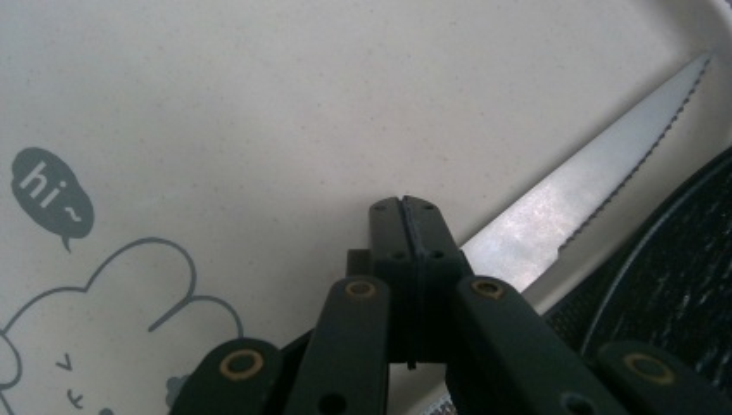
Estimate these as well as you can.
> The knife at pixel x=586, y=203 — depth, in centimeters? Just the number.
11.2
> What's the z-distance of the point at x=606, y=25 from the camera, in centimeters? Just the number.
11.4
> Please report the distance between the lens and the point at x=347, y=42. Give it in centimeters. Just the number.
11.4
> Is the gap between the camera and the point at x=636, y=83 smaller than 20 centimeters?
yes
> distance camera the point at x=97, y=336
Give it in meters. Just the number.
0.112
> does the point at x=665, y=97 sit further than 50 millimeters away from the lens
yes
